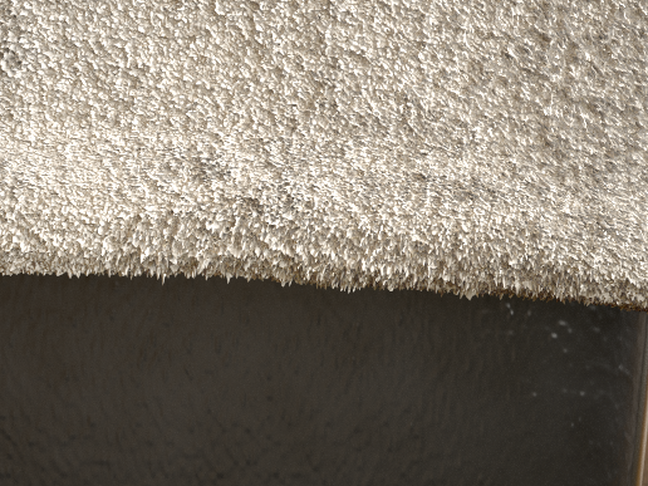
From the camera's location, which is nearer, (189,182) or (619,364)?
(189,182)

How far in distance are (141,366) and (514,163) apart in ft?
0.44

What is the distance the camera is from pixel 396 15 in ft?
0.97

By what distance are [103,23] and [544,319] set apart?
163mm

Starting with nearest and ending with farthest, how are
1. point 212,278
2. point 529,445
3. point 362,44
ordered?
point 362,44, point 212,278, point 529,445

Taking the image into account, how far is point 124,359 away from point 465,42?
5.7 inches

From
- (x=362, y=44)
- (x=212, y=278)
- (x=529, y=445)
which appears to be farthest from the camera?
(x=529, y=445)

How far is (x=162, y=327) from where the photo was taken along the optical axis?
347 mm

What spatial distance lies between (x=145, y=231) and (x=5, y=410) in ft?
0.30

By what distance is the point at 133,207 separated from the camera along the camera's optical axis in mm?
304

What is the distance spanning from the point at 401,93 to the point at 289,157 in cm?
4

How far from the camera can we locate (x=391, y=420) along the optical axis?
359 millimetres

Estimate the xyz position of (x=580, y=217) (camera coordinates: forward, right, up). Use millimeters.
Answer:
(311, 72, 7)

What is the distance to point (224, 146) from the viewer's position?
302mm

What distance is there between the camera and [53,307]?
1.13ft

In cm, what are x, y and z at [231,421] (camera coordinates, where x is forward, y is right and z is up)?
(36, -3, -6)

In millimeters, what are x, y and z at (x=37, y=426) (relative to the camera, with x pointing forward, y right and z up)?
(358, -92, -59)

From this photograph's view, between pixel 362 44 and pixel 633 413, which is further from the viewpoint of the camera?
pixel 633 413

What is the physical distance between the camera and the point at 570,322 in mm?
352

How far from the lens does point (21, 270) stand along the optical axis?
314 millimetres

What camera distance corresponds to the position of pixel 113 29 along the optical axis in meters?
0.30

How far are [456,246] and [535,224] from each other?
0.02m

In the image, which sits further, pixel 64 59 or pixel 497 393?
pixel 497 393
